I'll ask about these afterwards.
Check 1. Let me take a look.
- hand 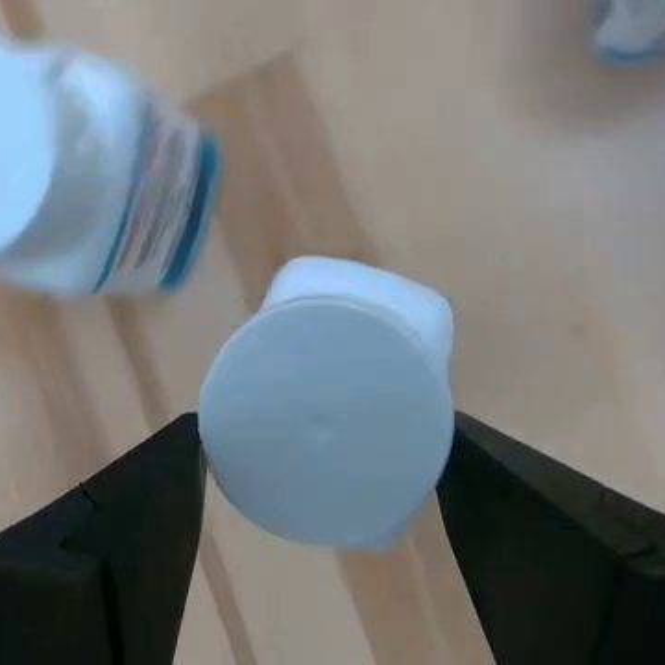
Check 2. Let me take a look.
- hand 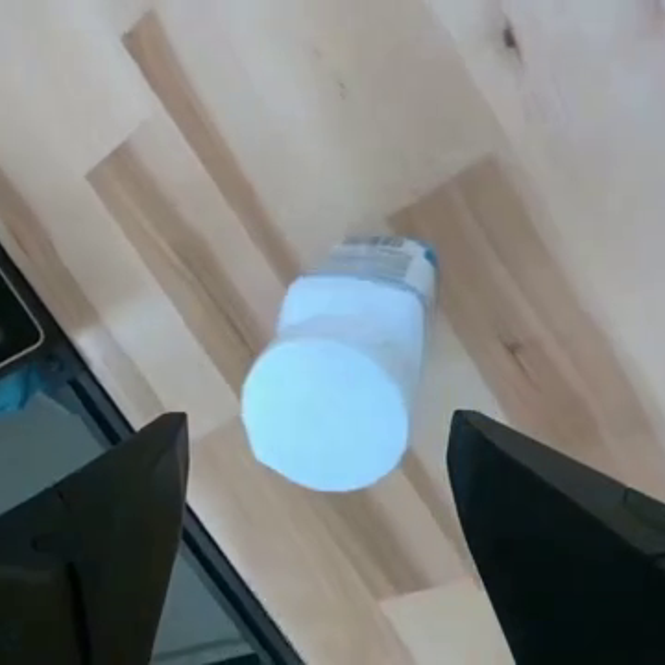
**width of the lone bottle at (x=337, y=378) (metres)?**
0.037 meters, roughly.

